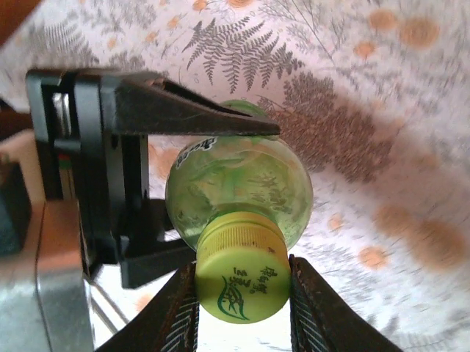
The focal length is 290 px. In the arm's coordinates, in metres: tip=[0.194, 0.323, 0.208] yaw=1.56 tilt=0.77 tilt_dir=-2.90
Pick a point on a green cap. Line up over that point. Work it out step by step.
Green cap: at (241, 282)
Going straight down, the gripper lands at: (242, 274)
Error right in the image ~ 0.002 m
Error up in the image ~ -0.002 m
Image right, in the arm's axes = (cos(yaw), sin(yaw)) = (cos(1.56), sin(1.56)) = (0.011, 1.000)
Image up, in the arm's axes = (-sin(yaw), cos(yaw)) = (-1.000, 0.011)
Move = error right * image right + error up * image up = 0.002 * (0.011, 1.000) + (-0.002) * (-1.000, 0.011) = (0.002, 0.002) m
Goal = tip + move = (0.194, 0.323) + (0.002, 0.002) = (0.196, 0.325) m
Length of the move = sqrt(0.002**2 + 0.002**2) = 0.003 m
Lined up before moving (within 0.02 m)? 0.003 < 0.02, so yes
